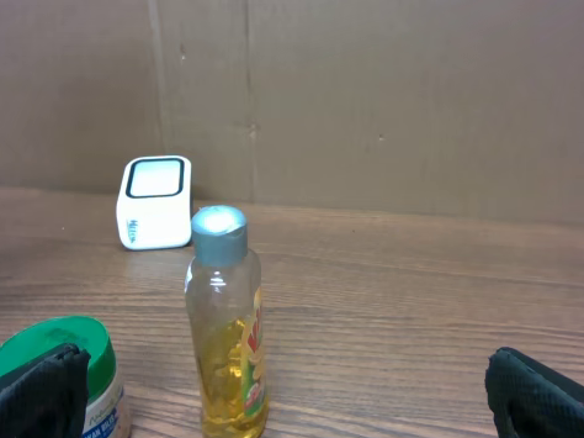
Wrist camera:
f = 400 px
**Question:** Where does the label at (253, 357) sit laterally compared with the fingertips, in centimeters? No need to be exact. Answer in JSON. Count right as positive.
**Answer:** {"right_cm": -3}

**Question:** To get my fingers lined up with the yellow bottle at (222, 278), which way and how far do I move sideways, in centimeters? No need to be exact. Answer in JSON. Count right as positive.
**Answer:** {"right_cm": -4}

